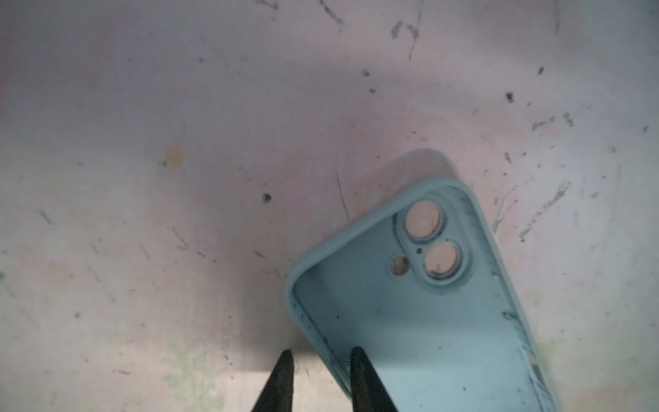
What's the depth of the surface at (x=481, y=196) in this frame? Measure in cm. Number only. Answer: 9.1
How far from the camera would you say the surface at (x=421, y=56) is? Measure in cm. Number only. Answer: 7.9
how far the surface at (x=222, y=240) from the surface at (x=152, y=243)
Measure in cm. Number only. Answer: 2.4
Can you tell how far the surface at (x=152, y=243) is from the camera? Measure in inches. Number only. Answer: 3.2
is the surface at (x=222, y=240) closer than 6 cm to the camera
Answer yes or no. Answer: no
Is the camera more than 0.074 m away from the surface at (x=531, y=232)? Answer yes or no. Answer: yes
